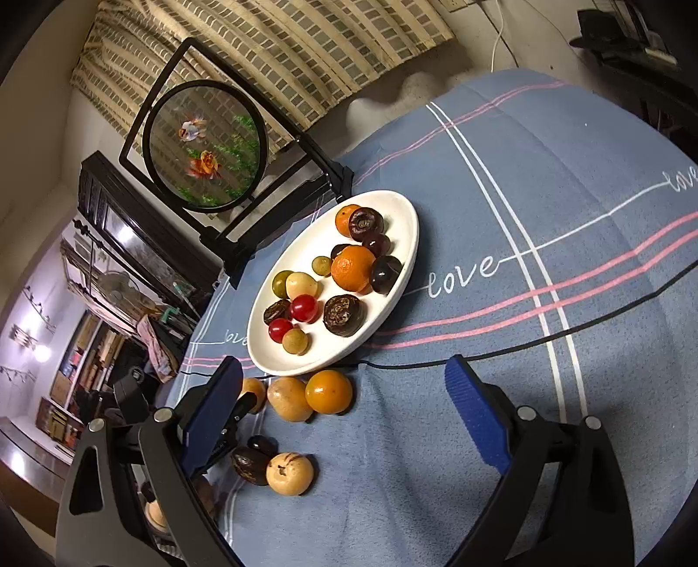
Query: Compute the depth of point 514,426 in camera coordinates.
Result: Approximately 6.4 cm
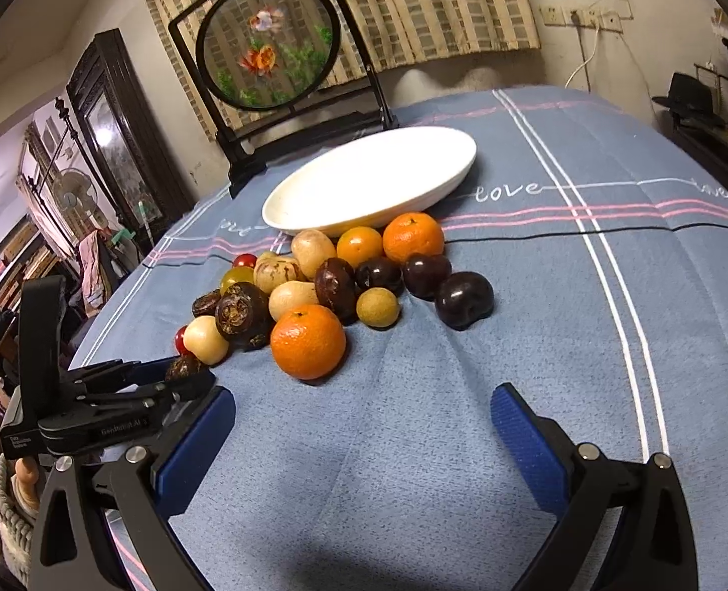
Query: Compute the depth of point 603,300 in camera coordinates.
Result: Approximately 14.0 cm
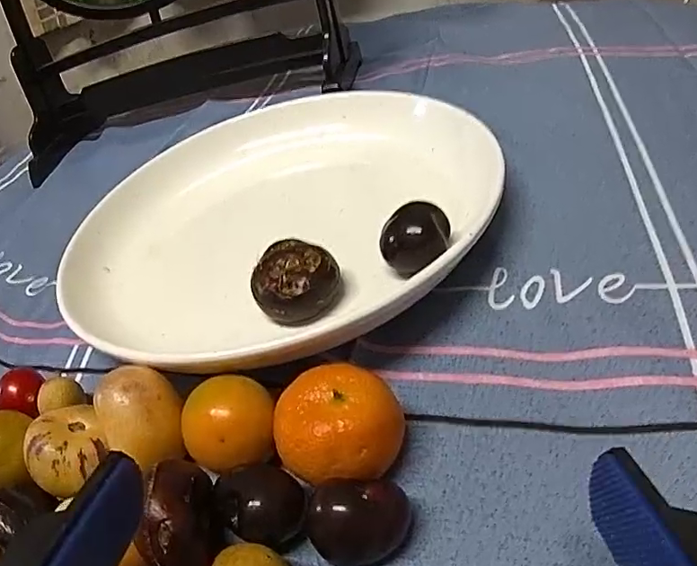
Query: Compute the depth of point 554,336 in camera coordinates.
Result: Approximately 21.0 cm
